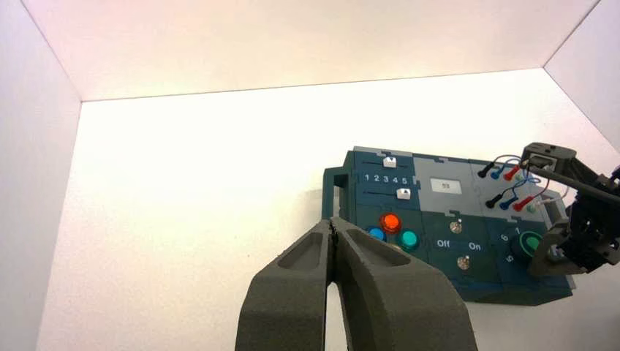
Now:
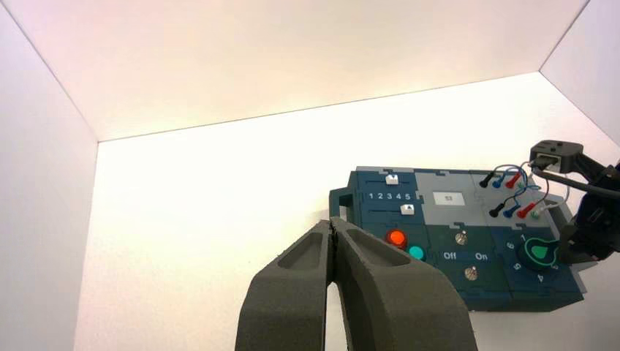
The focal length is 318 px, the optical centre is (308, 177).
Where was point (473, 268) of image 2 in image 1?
[466, 257]
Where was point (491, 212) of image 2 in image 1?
[488, 203]
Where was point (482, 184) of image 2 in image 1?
[480, 174]
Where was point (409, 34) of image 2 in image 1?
[419, 14]
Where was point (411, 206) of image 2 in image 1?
[407, 191]
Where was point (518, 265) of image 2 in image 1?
[510, 258]
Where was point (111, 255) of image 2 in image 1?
[89, 220]
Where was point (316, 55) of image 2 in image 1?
[320, 27]
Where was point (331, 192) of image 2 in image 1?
[326, 171]
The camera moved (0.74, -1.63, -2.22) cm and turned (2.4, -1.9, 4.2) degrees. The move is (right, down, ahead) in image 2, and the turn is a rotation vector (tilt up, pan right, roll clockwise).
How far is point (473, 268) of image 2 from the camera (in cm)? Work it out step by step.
Same point in image 1: (466, 257)
Lens distortion: small
Corrected for the turn = (466, 257) rotated by (-2.4, 1.9, -4.2) degrees = (487, 260)
Shift in x = 487 - 473 = 14 px
Pixels from centre = 487 - 308 = 179 px
Depth = (focal length * move right - pixels from centre * move ahead) / shift = (318 * 0.74 - 179 * (-2.22)) / 14 = (235.32 - (-397.38)) / 14 = 632.7 / 14 = 45.2 cm
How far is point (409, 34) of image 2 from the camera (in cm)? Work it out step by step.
Same point in image 1: (419, 14)
Lens distortion: small
Corrected for the turn = (419, 14) rotated by (-2.4, 1.9, -4.2) degrees = (417, 21)
Shift in y = 21 - 34 = -13 px
Pixels from centre = 21 - 177 = -156 px
Depth = (focal length * move down - pixels from centre * move ahead) / shift = (318 * (-1.63) - (-156) * (-2.22)) / (-13) = (-518.34 - 346.32) / (-13) = -864.66 / (-13) = 66.5 cm
